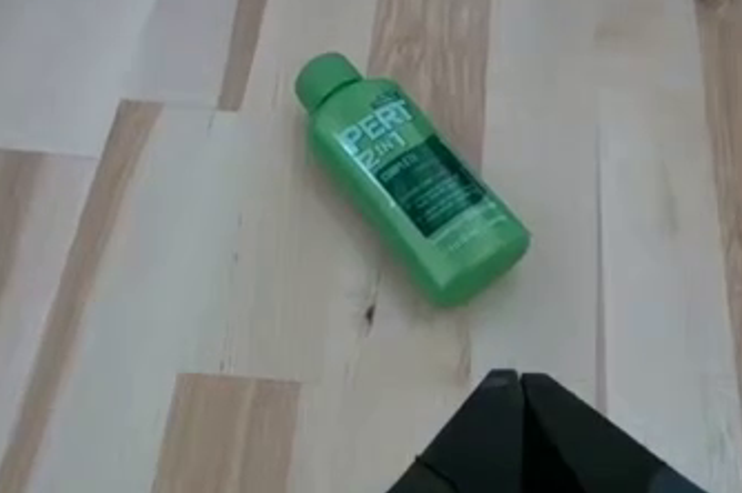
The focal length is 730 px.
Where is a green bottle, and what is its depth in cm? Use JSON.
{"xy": [447, 227], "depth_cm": 22.4}
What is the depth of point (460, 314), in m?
0.240
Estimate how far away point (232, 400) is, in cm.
22.1
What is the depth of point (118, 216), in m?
0.245
